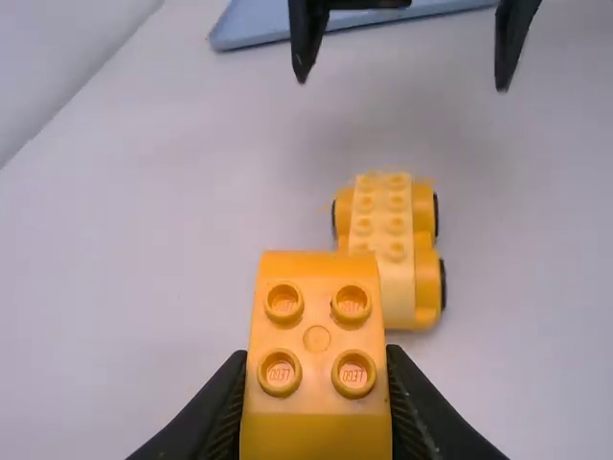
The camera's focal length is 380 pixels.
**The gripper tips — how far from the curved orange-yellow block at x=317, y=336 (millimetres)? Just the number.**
13

